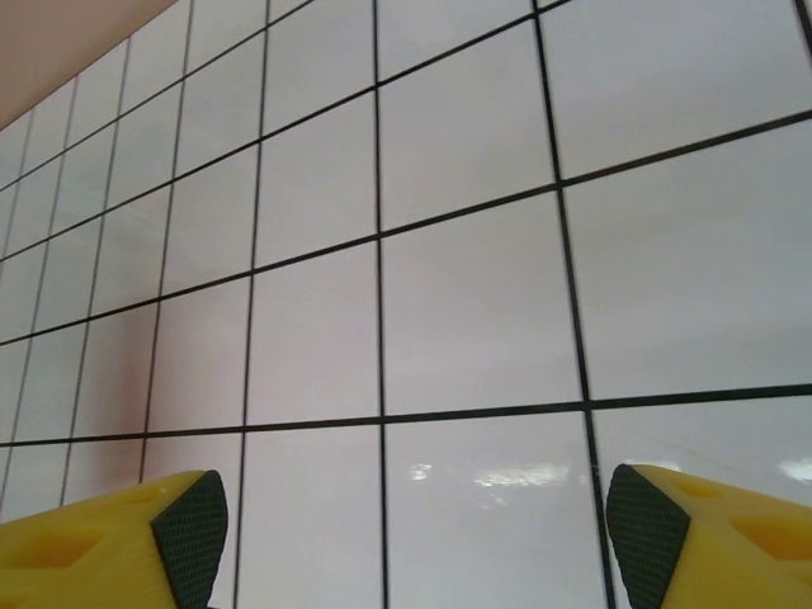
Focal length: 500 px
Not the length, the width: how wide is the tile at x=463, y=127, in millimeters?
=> 93 mm
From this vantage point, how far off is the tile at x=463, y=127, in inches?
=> 10.5 in
